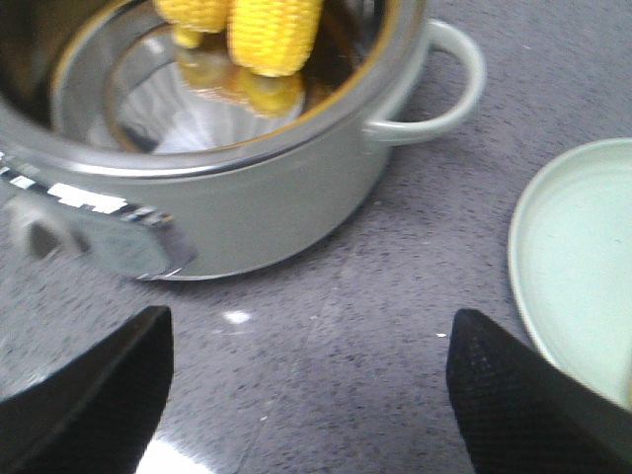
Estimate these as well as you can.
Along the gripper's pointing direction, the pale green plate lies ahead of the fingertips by 0.204 m.
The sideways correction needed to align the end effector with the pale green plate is 0.172 m right.
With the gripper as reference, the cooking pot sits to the left.
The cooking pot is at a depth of 0.206 m.
